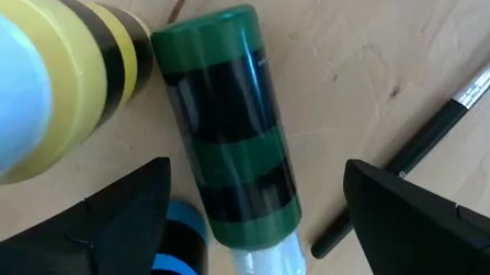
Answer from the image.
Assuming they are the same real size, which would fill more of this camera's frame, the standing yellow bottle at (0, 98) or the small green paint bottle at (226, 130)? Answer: The standing yellow bottle
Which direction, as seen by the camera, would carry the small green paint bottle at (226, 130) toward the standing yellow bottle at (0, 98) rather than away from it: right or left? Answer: Left
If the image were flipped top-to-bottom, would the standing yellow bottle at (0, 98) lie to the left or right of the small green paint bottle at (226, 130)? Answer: Left
